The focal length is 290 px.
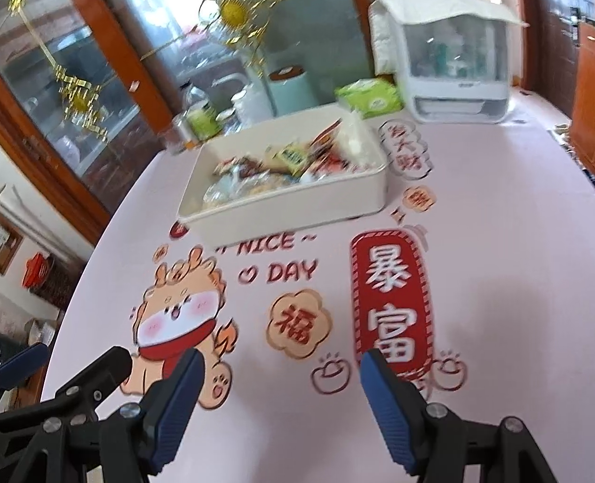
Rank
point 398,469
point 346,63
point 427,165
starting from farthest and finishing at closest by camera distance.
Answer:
point 346,63, point 427,165, point 398,469

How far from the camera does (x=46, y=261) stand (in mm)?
1092

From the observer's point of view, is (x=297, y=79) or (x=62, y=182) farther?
(x=62, y=182)

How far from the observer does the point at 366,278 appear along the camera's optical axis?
1.182ft

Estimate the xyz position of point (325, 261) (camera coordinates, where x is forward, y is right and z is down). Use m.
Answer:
(0.394, 0.038, 0.028)

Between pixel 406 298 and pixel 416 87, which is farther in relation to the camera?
pixel 416 87

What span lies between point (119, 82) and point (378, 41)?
79.2cm

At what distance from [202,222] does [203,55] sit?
1.840 ft

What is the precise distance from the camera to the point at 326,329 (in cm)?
33.0

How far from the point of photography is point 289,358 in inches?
12.48

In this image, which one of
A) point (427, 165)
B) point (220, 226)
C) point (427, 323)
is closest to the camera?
point (427, 323)

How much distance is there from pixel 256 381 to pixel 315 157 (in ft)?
1.161

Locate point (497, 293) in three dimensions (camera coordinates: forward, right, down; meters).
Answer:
(0.292, 0.252, 0.056)

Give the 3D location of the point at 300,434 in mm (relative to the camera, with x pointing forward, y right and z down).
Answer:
(254, 6, 203)

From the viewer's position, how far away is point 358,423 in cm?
24.8

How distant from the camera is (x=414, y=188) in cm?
44.2

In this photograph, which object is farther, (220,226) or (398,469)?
(220,226)

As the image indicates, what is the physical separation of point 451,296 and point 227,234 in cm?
33.6

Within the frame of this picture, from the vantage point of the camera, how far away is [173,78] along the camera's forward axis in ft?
2.285

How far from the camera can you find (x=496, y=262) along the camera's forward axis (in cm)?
31.8

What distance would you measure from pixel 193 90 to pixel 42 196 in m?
1.040

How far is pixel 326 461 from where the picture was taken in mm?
228

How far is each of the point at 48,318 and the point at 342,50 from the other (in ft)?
6.360
